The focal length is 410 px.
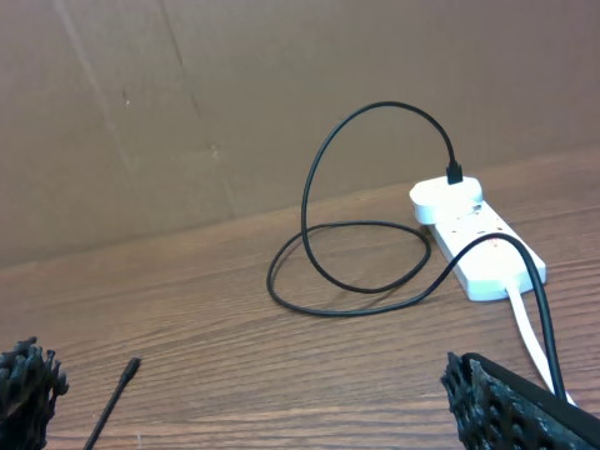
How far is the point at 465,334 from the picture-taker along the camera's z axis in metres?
0.34

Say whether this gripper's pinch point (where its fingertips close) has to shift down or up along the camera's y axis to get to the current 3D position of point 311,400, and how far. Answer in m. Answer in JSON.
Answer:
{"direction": "down", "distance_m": 0.099}

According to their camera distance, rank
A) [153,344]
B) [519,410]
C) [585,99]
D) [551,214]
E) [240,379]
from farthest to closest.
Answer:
[585,99], [551,214], [153,344], [240,379], [519,410]

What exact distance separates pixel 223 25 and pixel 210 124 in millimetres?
135

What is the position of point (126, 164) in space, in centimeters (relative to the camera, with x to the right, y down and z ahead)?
(-27.8, -9.7, 62.5)

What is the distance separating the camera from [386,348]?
1.115 feet

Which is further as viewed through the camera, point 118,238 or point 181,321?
point 118,238

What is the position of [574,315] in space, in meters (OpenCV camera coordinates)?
(0.208, 0.069, 0.330)

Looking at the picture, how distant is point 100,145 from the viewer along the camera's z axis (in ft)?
2.01

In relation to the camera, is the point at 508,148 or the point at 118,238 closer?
the point at 508,148

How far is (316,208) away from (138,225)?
31.1cm

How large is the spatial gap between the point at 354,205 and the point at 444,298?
23.4cm

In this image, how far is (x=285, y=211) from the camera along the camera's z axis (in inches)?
24.70

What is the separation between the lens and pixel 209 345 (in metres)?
0.39

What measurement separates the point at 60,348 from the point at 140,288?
119 millimetres

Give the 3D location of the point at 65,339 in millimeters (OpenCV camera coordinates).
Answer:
(-279, 137, 456)

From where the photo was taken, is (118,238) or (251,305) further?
(118,238)

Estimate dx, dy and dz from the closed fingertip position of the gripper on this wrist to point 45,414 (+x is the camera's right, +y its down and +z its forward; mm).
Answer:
(-46, 8, -10)

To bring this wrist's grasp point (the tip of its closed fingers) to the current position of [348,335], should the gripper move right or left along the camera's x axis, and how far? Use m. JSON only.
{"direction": "right", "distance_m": 0.051}

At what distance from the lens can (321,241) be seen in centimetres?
51.7

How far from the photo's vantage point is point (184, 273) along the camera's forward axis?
530 mm

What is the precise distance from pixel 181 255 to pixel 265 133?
8.56 inches

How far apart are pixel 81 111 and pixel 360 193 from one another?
1.456 feet

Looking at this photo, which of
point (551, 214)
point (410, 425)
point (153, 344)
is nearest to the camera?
point (410, 425)

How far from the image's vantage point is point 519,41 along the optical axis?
535 mm

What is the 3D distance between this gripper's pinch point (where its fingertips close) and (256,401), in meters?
0.25

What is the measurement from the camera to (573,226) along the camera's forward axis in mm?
431
